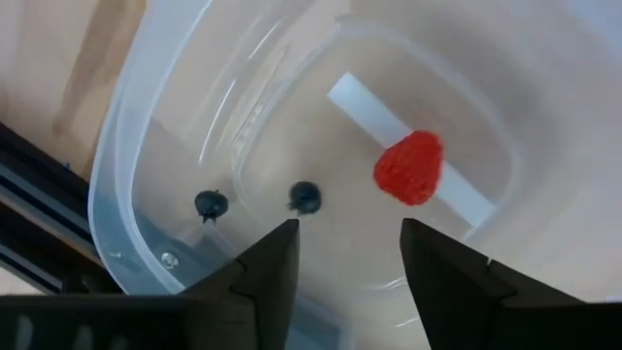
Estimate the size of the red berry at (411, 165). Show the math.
True size ~ 2.8 cm
Opposite edges: (393, 197), (431, 132)
Apparent size = sqrt((431 - 393)**2 + (197 - 132)**2) = 75 px
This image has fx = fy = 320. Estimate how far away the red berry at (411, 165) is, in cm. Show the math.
Depth = focal length * true size / apparent size = 320 * 2.8 / 75 = 11.9 cm
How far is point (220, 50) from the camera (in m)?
0.14
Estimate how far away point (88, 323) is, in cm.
3.5
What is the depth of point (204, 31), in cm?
13.4
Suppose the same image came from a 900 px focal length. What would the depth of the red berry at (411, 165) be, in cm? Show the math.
Depth = focal length * true size / apparent size = 900 * 2.8 / 75 = 33.6 cm
